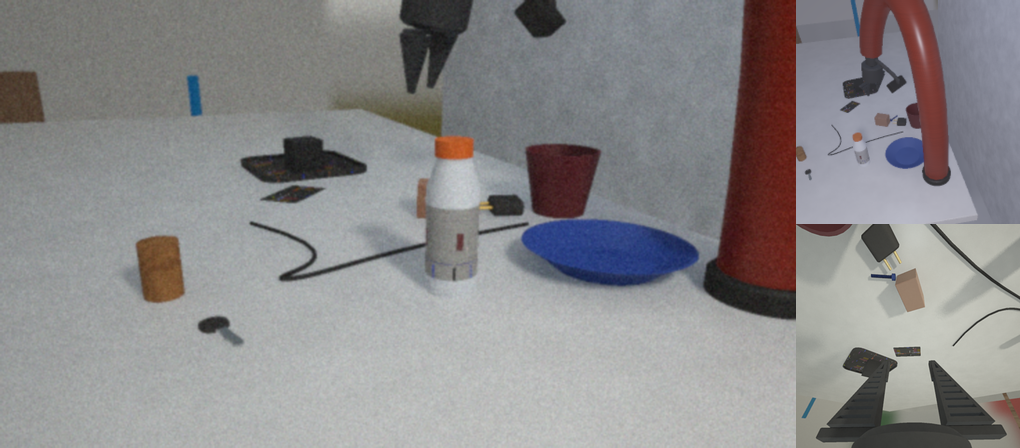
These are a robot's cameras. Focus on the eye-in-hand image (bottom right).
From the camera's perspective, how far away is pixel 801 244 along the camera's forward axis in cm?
16.9

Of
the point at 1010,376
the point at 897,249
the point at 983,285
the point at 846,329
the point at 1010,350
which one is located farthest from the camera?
the point at 1010,376

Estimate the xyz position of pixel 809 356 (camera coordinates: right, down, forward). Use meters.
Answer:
(-0.363, 0.076, 0.414)

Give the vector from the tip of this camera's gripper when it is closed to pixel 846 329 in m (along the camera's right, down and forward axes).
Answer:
(-0.166, -0.048, 0.169)

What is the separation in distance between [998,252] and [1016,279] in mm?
65

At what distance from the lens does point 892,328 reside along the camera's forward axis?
29.4cm

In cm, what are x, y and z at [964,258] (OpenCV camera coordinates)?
(8.7, -11.8, 17.3)

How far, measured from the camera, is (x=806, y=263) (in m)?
0.188

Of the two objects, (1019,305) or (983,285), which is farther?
(1019,305)

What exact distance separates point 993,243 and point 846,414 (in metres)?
0.264

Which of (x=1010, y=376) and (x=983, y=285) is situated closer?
(x=983, y=285)

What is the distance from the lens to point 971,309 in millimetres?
243

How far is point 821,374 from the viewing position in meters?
0.533

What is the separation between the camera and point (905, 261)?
180 mm

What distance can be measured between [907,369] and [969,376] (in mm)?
281

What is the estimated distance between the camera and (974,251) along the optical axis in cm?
16.9

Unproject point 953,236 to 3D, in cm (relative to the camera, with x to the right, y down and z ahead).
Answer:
(6.4, -13.9, 15.6)

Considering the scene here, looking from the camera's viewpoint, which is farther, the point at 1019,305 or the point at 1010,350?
the point at 1010,350

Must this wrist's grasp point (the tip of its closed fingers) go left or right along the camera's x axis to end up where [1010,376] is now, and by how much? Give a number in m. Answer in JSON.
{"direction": "right", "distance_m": 0.441}

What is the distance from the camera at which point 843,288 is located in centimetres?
21.7

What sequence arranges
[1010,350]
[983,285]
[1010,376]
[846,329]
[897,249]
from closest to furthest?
1. [897,249]
2. [983,285]
3. [846,329]
4. [1010,350]
5. [1010,376]

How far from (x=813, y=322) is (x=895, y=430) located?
0.339 meters

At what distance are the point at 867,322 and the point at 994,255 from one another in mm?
273

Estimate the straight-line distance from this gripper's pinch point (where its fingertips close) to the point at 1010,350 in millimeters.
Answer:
380

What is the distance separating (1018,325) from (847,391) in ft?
2.894

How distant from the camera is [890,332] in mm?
305
